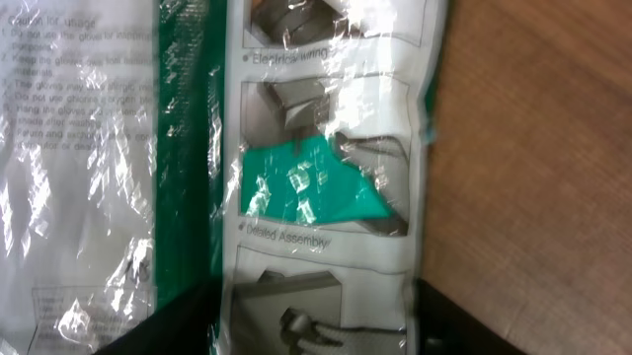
- forward reach from the jaw tips to the package at (332, 59) (metres): 0.034
- the package at (332, 59) sideways correction (metres; use signs: + is right): 0.006
